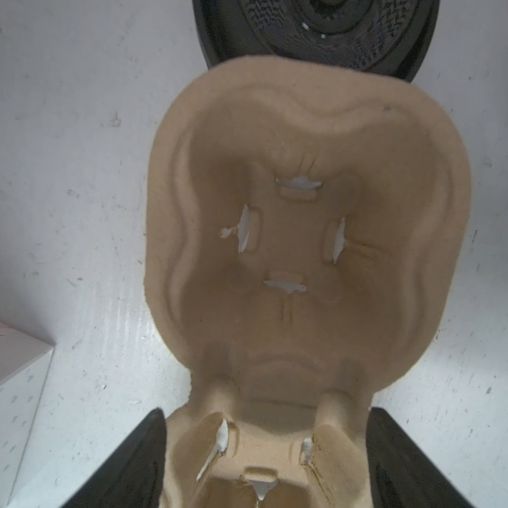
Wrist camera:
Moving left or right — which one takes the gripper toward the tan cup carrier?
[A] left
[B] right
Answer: B
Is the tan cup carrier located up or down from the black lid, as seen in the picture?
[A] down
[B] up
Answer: A
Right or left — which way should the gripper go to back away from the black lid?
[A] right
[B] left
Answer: B
